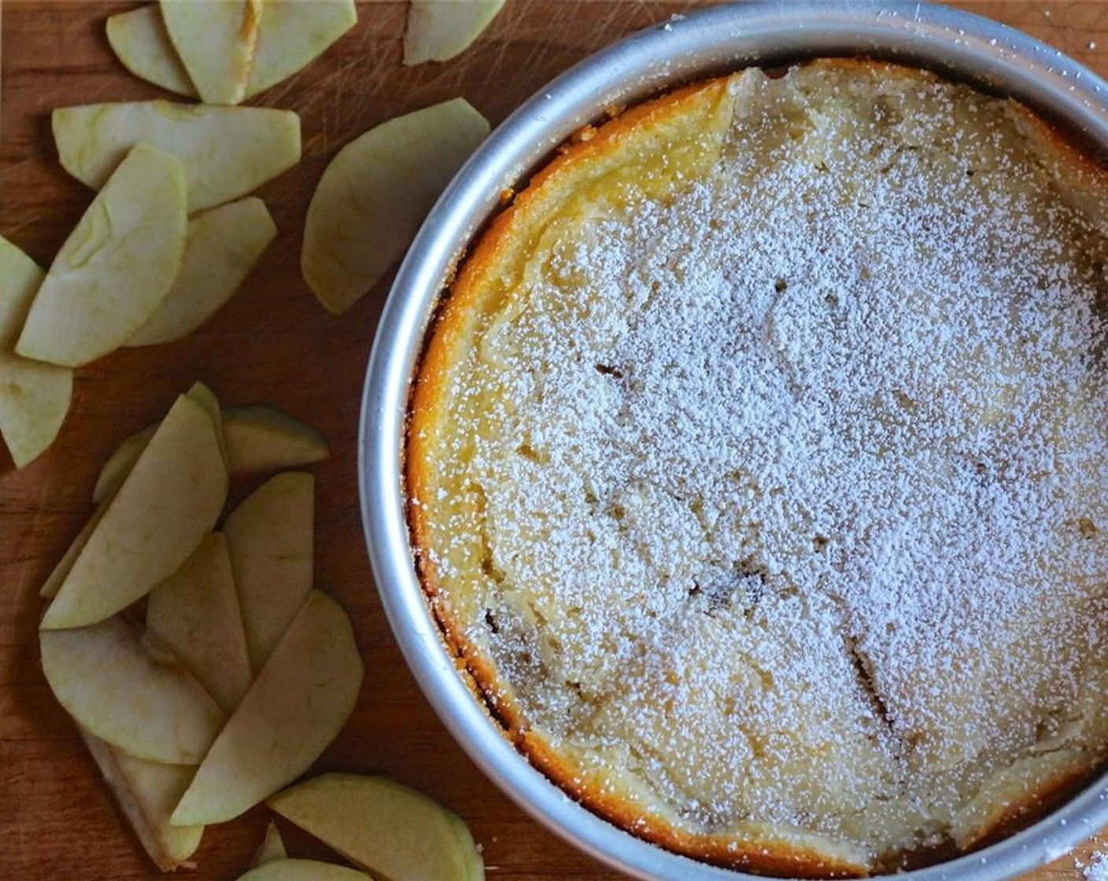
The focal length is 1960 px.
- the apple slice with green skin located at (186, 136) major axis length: 2.7 inches
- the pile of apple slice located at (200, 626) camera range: 21.7 inches
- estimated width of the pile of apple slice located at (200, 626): 3.4 inches
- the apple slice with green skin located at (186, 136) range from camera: 21.9 inches
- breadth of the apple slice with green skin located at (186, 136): 1.2 inches
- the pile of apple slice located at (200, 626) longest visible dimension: 5.1 inches
